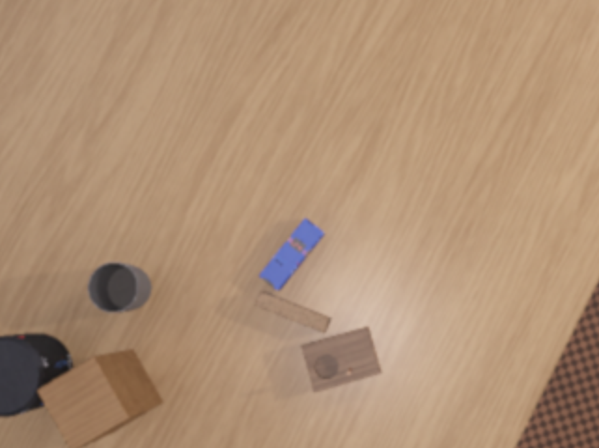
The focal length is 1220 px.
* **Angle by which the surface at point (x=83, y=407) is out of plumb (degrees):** 90 deg
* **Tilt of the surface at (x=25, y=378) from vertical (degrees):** 90 deg
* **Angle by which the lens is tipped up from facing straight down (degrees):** 6 deg
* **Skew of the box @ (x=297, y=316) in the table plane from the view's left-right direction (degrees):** 22 deg
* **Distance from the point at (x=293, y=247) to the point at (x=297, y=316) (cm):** 7 centimetres
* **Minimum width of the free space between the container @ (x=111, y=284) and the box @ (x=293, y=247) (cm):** 11 centimetres
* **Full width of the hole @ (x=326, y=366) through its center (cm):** 2 centimetres
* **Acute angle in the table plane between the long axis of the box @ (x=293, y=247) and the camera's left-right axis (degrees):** 51 deg
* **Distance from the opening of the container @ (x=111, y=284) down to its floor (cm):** 7 centimetres
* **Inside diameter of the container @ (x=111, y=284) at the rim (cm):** 5 centimetres
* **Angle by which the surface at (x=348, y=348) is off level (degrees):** 0 deg
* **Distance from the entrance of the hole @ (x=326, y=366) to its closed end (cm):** 1 centimetre
